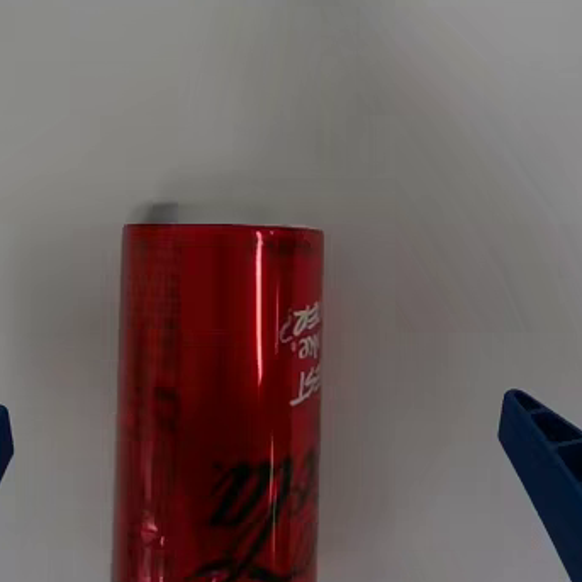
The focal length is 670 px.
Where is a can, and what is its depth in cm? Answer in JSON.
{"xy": [221, 377], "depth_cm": 14.9}
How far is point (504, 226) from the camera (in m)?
0.19
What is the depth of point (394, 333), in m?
0.19
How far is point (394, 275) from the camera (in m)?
0.19
